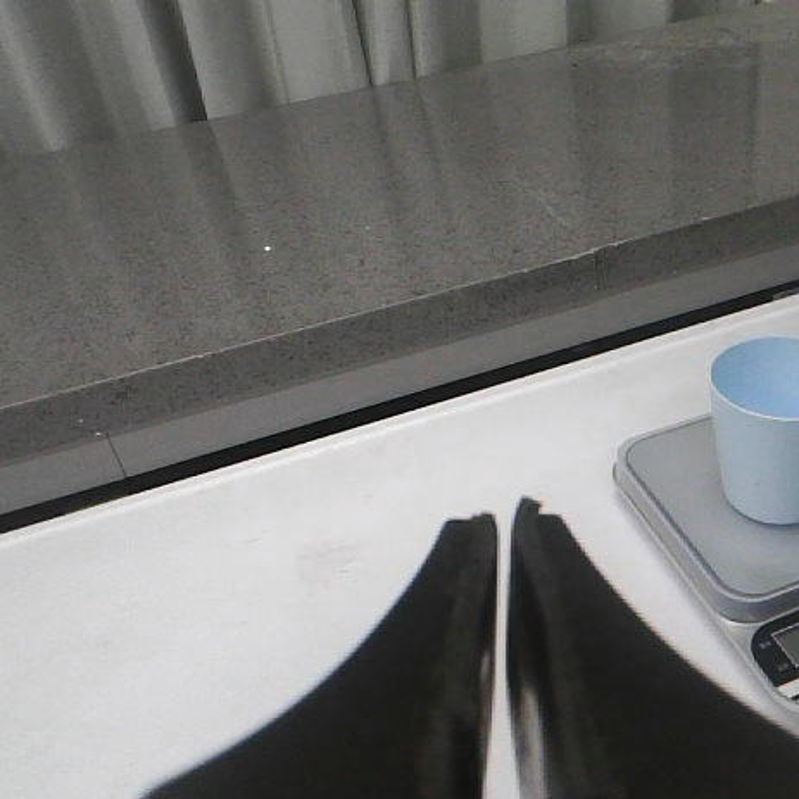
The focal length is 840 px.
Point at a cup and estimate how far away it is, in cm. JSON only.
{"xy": [786, 392], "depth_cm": 47.2}
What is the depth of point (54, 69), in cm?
103.3
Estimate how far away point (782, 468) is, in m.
0.43
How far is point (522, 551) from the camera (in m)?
0.10
